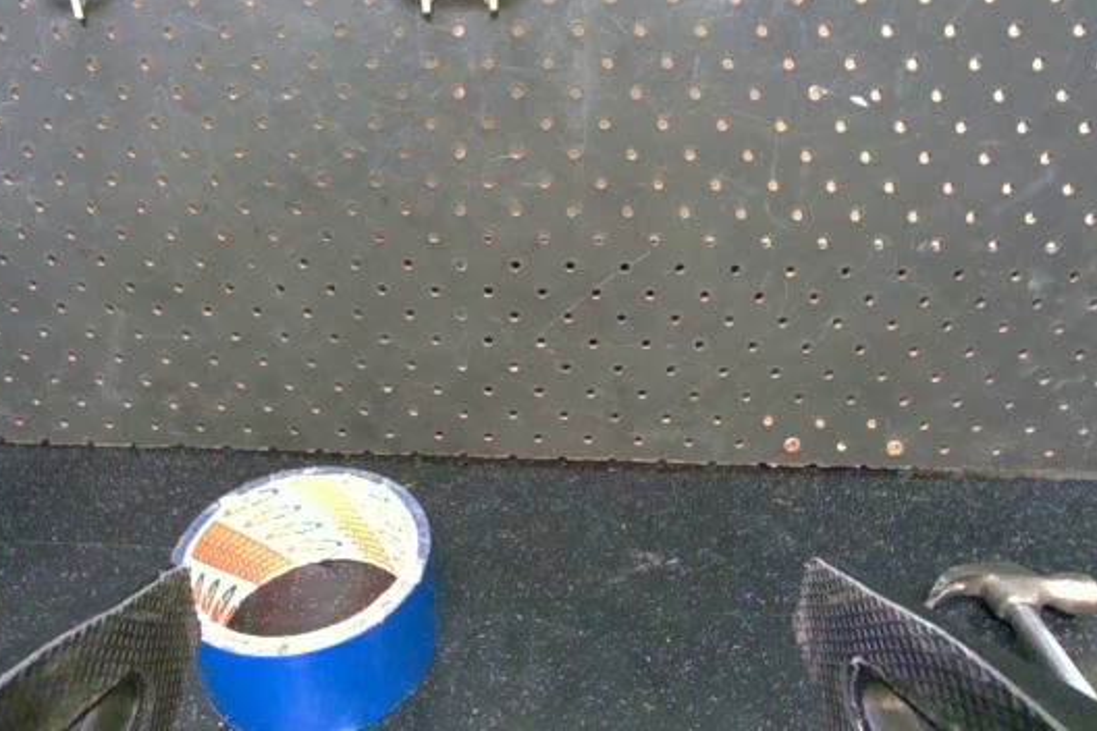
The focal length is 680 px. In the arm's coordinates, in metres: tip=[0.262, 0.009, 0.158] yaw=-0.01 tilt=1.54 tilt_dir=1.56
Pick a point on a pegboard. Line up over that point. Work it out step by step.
Pegboard: at (692, 223)
Where the gripper would land: below the image
Error right in the image ≈ 0.083 m
Error up in the image ≈ 0.224 m
Image right, in the arm's axes = (cos(yaw), sin(yaw)) = (cos(-0.01), sin(-0.01)) = (1.000, -0.010)
Image up, in the arm's axes = (-sin(yaw), cos(yaw)) = (0.010, 1.000)
Move = error right × image right + error up × image up = 0.083 × (1.000, -0.010) + 0.224 × (0.010, 1.000) = (0.085, 0.223) m
Target = tip + move = (0.262, 0.009) + (0.085, 0.223) = (0.347, 0.232) m
Length of the move = √(0.085² + 0.223²) = 0.239 m
Lined up to begin with (within 0.02 m)? 0.239 ≥ 0.02, so no
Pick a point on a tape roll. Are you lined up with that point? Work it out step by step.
Tape roll: at (318, 678)
Where the gripper would land: below the image
Error right in the image ≈ -0.057 m
Error up in the image ≈ 0.061 m
Image right, in the arm's axes = (cos(yaw), sin(yaw)) = (cos(-0.01), sin(-0.01)) = (1.000, -0.010)
Image up, in the arm's axes = (-sin(yaw), cos(yaw)) = (0.010, 1.000)
Move = error right × image right + error up × image up = -0.057 × (1.000, -0.010) + 0.061 × (0.010, 1.000) = (-0.056, 0.062) m
Target = tip + move = (0.262, 0.009) + (-0.056, 0.062) = (0.206, 0.071) m
Length of the move = √((-0.056)² + 0.062²) = 0.084 m
Lined up (within 0.02 m)? 0.084 ≥ 0.02, so no
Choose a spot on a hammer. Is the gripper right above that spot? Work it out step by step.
Hammer: at (1014, 588)
Where the gripper would land: below the image
Error right in the image ≈ 0.199 m
Error up in the image ≈ 0.116 m
Image right, in the arm's axes = (cos(yaw), sin(yaw)) = (cos(-0.01), sin(-0.01)) = (1.000, -0.010)
Image up, in the arm's axes = (-sin(yaw), cos(yaw)) = (0.010, 1.000)
Move = error right × image right + error up × image up = 0.199 × (1.000, -0.010) + 0.116 × (0.010, 1.000) = (0.200, 0.114) m
Target = tip + move = (0.262, 0.009) + (0.200, 0.114) = (0.462, 0.123) m
Length of the move = √(0.200² + 0.114²) = 0.230 m
Lined up (within 0.02 m)? 0.230 ≥ 0.02, so no
